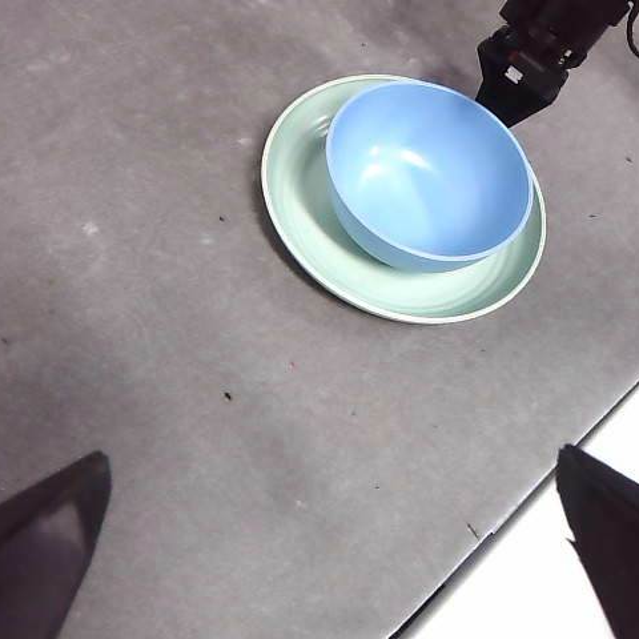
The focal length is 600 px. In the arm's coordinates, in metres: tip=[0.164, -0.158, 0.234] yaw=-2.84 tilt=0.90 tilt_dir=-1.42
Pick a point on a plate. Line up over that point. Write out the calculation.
Plate: pixel (300, 213)
Going straight down, the gripper lands at: (261, 589)
Gap right in the image: about 0.011 m
Gap up in the image: about 0.225 m
Image right, in the arm's axes = (cos(yaw), sin(yaw)) = (cos(-2.84), sin(-2.84)) = (-0.955, -0.297)
Image up, in the arm's axes = (-sin(yaw), cos(yaw)) = (0.297, -0.955)
Move = gap right * image right + gap up * image up = 0.011 * (-0.955, -0.297) + 0.225 * (0.297, -0.955) = (0.056, -0.218) m
Goal = tip + move = (0.164, -0.158) + (0.056, -0.218) = (0.220, -0.376) m
Distance to move = sqrt(0.056^2 + (-0.218)^2) = 0.225 m
Lined up before moving (within 0.02 m)? 0.225 >= 0.02, so no
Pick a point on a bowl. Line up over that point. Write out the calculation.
Bowl: pixel (426, 173)
Going straight down, the gripper lands at: (261, 589)
Gap right in the image: about 0.103 m
Gap up in the image: about 0.277 m
Image right, in the arm's axes = (cos(yaw), sin(yaw)) = (cos(-2.84), sin(-2.84)) = (-0.955, -0.297)
Image up, in the arm's axes = (-sin(yaw), cos(yaw)) = (0.297, -0.955)
Move = gap right * image right + gap up * image up = 0.103 * (-0.955, -0.297) + 0.277 * (0.297, -0.955) = (-0.016, -0.295) m
Goal = tip + move = (0.164, -0.158) + (-0.016, -0.295) = (0.148, -0.453) m
Distance to move = sqrt((-0.016)^2 + (-0.295)^2) = 0.295 m
Lined up before moving (within 0.02 m)? 0.295 >= 0.02, so no
